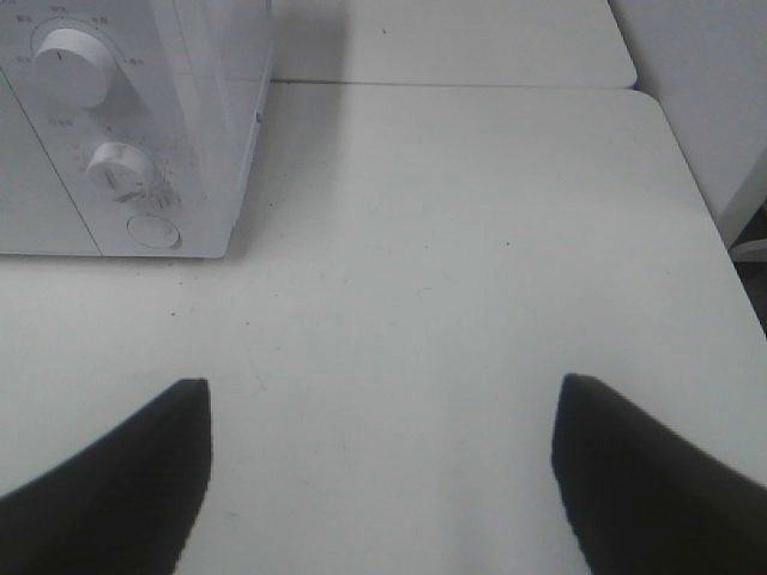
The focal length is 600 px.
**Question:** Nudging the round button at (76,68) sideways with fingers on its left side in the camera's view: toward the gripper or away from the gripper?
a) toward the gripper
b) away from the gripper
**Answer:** a

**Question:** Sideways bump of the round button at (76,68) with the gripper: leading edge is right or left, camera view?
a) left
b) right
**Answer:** a

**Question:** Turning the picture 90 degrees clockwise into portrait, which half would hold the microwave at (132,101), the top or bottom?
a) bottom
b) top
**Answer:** b

